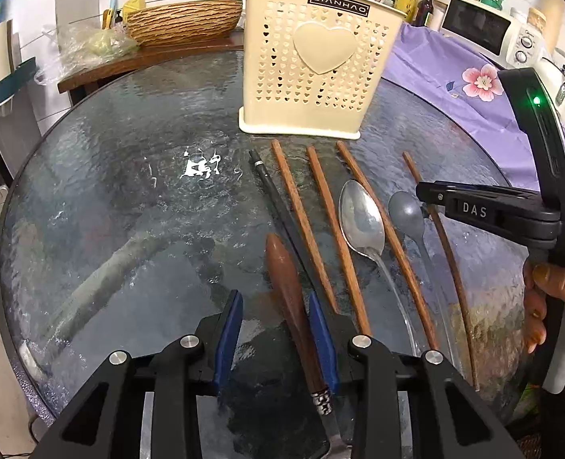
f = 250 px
How far off is pixel (443,115) from whoever took this picture in cm? Roughly is fine. Answer: around 43 centimetres
what is distance of pixel (437,166) to the camera
Report lengths in cm. Roughly is fine. Answer: around 26 centimetres
Need the farther of pixel (212,89) and pixel (462,288) from the camera. Answer: pixel (212,89)
What is the depth value of pixel (97,116) in cm? Roughly is fine. Answer: around 24 centimetres
Is it the case that pixel (333,25) is closer to the camera than pixel (157,121)? Yes or no? Answer: yes
